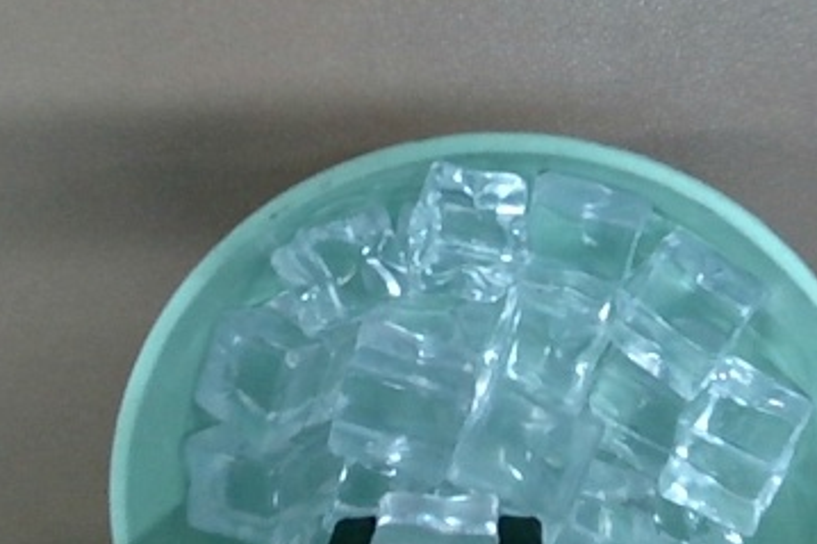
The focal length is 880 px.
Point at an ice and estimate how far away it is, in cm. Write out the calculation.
Position in the image: (688, 301)
Endpoints: (641, 363), (720, 257)
Size in pixels = √((720 - 641)² + (363 - 257)²) = 132 px
Actual size ≈ 2.5 cm
Depth = focal length · actual size / size in pixels = 880 · 2.5 / 132 = 16.7 cm
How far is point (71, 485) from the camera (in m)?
0.204
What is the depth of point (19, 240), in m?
0.193
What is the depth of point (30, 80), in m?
0.186
